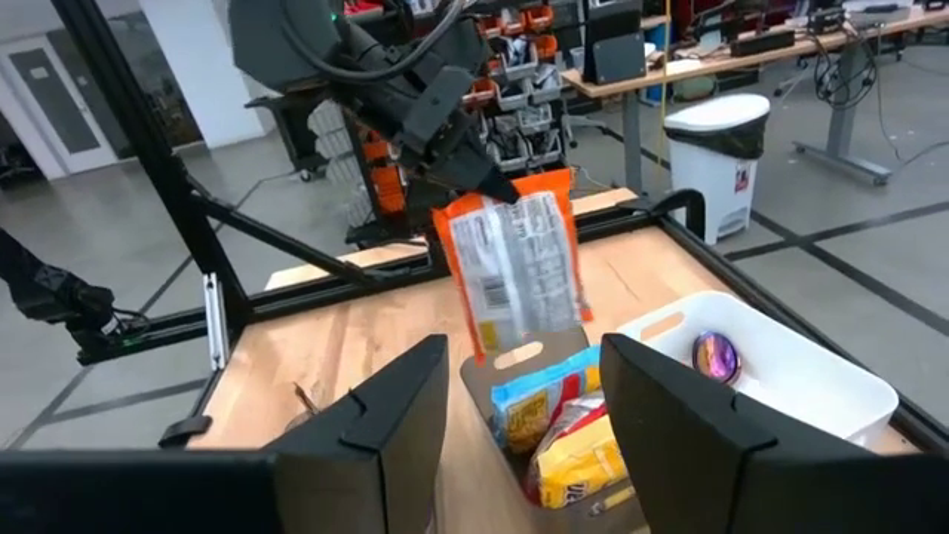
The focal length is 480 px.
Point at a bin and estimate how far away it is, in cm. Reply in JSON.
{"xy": [716, 128], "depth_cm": 202.5}
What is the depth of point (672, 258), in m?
0.72
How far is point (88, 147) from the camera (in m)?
5.24
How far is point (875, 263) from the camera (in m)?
1.96
